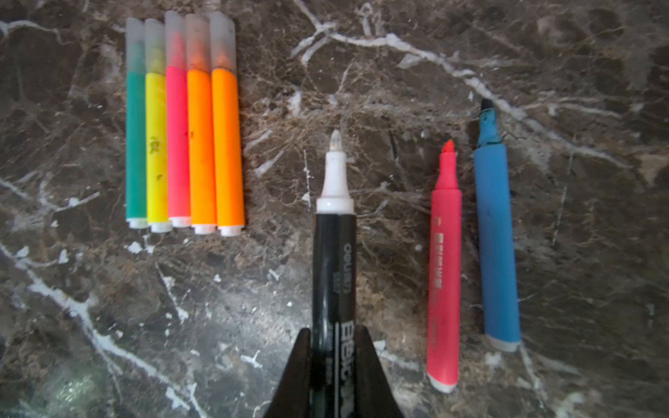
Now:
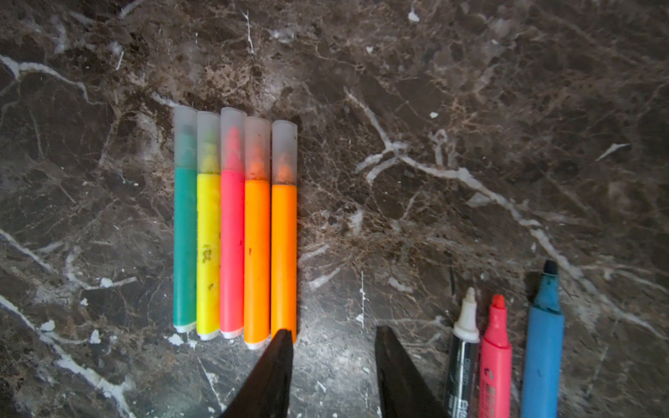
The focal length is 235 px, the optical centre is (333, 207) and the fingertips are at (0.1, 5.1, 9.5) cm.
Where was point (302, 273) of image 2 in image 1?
[248, 161]
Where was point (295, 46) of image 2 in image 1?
out of view
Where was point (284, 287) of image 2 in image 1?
[227, 166]
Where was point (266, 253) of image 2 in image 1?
[208, 137]
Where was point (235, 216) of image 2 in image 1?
[178, 107]
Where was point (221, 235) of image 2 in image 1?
[166, 127]
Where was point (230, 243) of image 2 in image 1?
[175, 132]
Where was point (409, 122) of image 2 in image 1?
[336, 2]
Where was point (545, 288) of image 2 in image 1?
[483, 125]
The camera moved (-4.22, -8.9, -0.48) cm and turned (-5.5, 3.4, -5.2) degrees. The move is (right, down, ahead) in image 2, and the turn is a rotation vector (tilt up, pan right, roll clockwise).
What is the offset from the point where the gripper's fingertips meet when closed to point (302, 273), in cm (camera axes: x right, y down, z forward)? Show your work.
Same point in image 1: (248, 161)
Lens distortion: small
With the camera's turn undone = (248, 161) rotated by (5.5, -3.4, 5.2) degrees = (235, 127)
Shift in y = 127 - 273 = -146 px
Pixels from centre = 127 - 207 = -80 px
Depth = (focal length * move down - pixels from centre * move ahead) / shift = (235 * (-8.9) - (-80) * (-0.48)) / (-146) = (-2091.5 - 38.4) / (-146) = -2129.9 / (-146) = 14.6 cm
Right of the camera ~ -1.9 cm
Down from the camera ~ 3.8 cm
From the fingertips = (right, down, depth) - fingertips = (-1.9, 3.8, 14.6) - (0.1, 5.1, 9.5) = (-2.0, -1.3, 5.1) cm
If I closed now, would that point be between the fingertips? no
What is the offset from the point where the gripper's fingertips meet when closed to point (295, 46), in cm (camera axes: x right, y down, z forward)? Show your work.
Same point in image 1: out of view, so can't triangulate
Estimated depth ~ 15.0 cm
Right of the camera ~ -2.4 cm
Down from the camera ~ -9.6 cm
From the fingertips = (right, down, depth) - fingertips = (-2.4, -9.6, 15.0) - (0.1, 5.1, 9.5) = (-2.5, -14.7, 5.5) cm
If I closed now, would that point be between the fingertips? no
